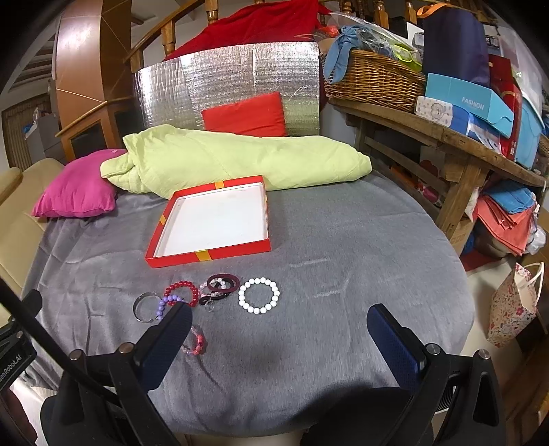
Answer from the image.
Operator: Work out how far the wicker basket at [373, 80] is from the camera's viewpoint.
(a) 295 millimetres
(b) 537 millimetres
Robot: (b) 537 millimetres
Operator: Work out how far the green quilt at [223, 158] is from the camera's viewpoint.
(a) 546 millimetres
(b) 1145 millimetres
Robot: (a) 546 millimetres
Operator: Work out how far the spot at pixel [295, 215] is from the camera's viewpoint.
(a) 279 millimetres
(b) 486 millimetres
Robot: (b) 486 millimetres
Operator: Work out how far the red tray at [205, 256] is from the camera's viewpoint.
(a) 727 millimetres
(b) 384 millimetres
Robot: (b) 384 millimetres
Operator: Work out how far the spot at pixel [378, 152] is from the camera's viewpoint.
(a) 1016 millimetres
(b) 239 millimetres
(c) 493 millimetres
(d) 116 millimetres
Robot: (a) 1016 millimetres
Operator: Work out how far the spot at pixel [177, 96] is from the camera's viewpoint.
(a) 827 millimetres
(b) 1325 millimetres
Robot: (a) 827 millimetres
